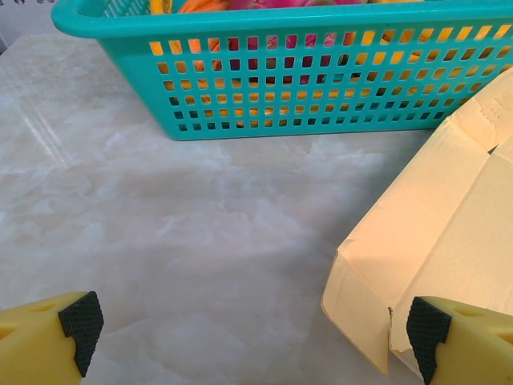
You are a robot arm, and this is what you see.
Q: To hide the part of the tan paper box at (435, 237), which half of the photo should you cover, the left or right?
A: right
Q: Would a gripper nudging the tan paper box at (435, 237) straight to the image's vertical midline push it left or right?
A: left
